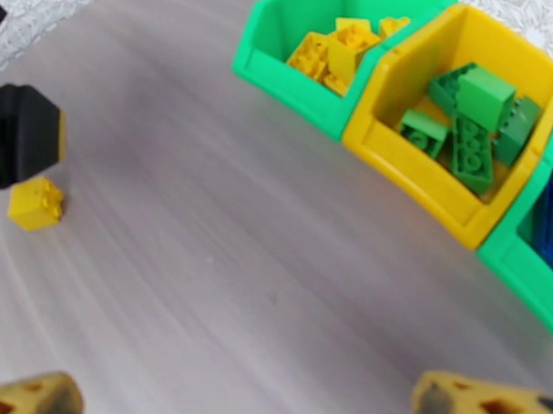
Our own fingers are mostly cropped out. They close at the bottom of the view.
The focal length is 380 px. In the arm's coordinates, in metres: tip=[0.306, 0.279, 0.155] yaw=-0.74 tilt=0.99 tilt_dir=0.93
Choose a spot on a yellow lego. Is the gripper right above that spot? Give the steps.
Yellow lego: pixel (35, 199)
Going straight down, the gripper lands at: (293, 402)
Gap right in the image ≈ -0.201 m
Gap up in the image ≈ 0.146 m
Image right, in the arm's axes = (cos(yaw), sin(yaw)) = (cos(-0.74), sin(-0.74)) = (0.738, -0.674)
Image up, in the arm's axes = (-sin(yaw), cos(yaw)) = (0.674, 0.738)
Move = gap right × image right + gap up × image up = -0.201 × (0.738, -0.674) + 0.146 × (0.674, 0.738) = (-0.050, 0.243) m
New position = tip + move = (0.306, 0.279) + (-0.050, 0.243) = (0.256, 0.522) m
Length of the move = √((-0.050)² + 0.243²) = 0.248 m
Lined up (within 0.02 m)? 0.248 ≥ 0.02, so no
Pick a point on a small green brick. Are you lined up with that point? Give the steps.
Small green brick: pixel (484, 99)
Going straight down, the gripper lands at: (293, 402)
Gap right in the image ≈ 0.158 m
Gap up in the image ≈ 0.182 m
Image right, in the arm's axes = (cos(yaw), sin(yaw)) = (cos(-0.74), sin(-0.74)) = (0.738, -0.674)
Image up, in the arm's axes = (-sin(yaw), cos(yaw)) = (0.674, 0.738)
Move = gap right × image right + gap up × image up = 0.158 × (0.738, -0.674) + 0.182 × (0.674, 0.738) = (0.239, 0.028) m
New position = tip + move = (0.306, 0.279) + (0.239, 0.028) = (0.545, 0.307) m
Length of the move = √(0.239² + 0.028²) = 0.241 m
Lined up (within 0.02 m)? 0.241 ≥ 0.02, so no
